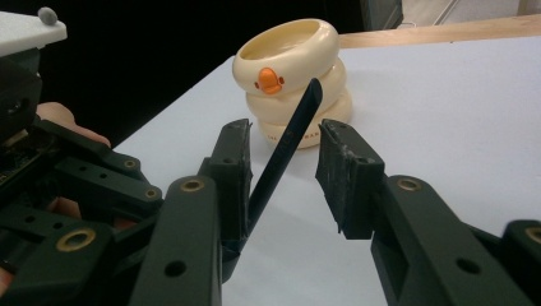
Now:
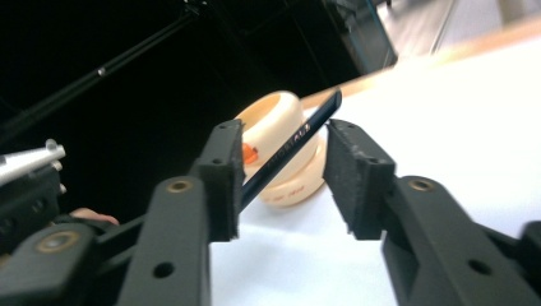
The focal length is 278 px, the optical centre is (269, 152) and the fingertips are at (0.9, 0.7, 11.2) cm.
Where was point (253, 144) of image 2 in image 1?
[278, 74]
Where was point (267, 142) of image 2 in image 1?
[295, 73]
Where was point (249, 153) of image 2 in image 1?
[272, 82]
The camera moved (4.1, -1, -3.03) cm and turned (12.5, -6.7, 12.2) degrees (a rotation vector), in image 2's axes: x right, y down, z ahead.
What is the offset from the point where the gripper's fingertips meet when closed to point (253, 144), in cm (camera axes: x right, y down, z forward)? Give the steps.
In image 1: (278, 74)
Lens distortion: small
Corrected for the turn = (278, 74) rotated by (-12.5, 6.7, -12.2) degrees = (300, 132)
Shift in x = 300 − 253 = 47 px
Pixels from centre = 300 − 269 = 31 px
Depth = (focal length × move right − pixels from centre × move ahead) / shift = (278 × 4.1 − 31 × (-3.03)) / 47 = (1139.8 − (-93.93)) / 47 = 1233.73 / 47 = 26.2 cm
Right of the camera = (x − centre x) × depth / focal length = (253 − 269) × 26.2 / 278 = -1.5 cm
Down from the camera = (y − centre y) × depth / focal length = (144 − 152) × 26.2 / 278 = -0.8 cm
Offset = (right, down, depth) − fingertips = (-1.5, -0.8, 26.2) − (0.9, 0.7, 11.2) = (-2.4, -1.5, 15.0) cm
Between the fingers? no
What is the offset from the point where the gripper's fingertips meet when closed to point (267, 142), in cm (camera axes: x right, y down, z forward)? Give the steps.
In image 1: (295, 73)
Lens distortion: small
Corrected for the turn = (295, 73) rotated by (-12.5, 6.7, -12.2) degrees = (316, 128)
Shift in x = 316 − 267 = 49 px
Pixels from centre = 316 − 269 = 47 px
Depth = (focal length × move right − pixels from centre × move ahead) / shift = (278 × 4.1 − 47 × (-3.03)) / 49 = (1139.8 − (-142.41)) / 49 = 1282.21 / 49 = 26.2 cm
Right of the camera = (x − centre x) × depth / focal length = (267 − 269) × 26.2 / 278 = -0.2 cm
Down from the camera = (y − centre y) × depth / focal length = (142 − 152) × 26.2 / 278 = -0.9 cm
Offset = (right, down, depth) − fingertips = (-0.2, -0.9, 26.2) − (0.9, 0.7, 11.2) = (-1.1, -1.6, 15.0) cm
Between the fingers? no
